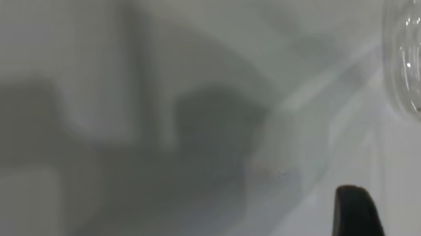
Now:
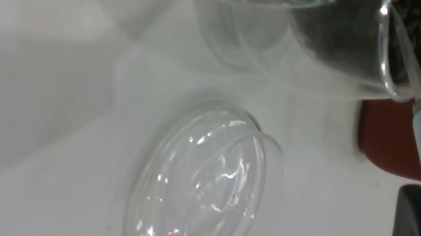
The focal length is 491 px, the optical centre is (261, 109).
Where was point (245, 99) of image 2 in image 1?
out of view
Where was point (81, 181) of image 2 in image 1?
out of view
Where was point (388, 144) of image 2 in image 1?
out of view
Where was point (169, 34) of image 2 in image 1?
out of view
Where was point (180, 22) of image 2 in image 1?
out of view
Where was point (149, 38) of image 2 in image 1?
out of view
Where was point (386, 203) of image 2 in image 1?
out of view
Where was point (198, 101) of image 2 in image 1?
out of view
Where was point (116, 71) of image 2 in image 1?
out of view
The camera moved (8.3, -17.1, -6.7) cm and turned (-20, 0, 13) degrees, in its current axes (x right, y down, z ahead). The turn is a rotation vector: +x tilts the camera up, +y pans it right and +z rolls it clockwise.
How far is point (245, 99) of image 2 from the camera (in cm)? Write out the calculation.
Match in image 1: out of view, so can't triangulate
Depth by eye ≈ 25.2 cm
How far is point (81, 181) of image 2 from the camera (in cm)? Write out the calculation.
Match in image 1: out of view, so can't triangulate
Depth by eye ≈ 17.9 cm
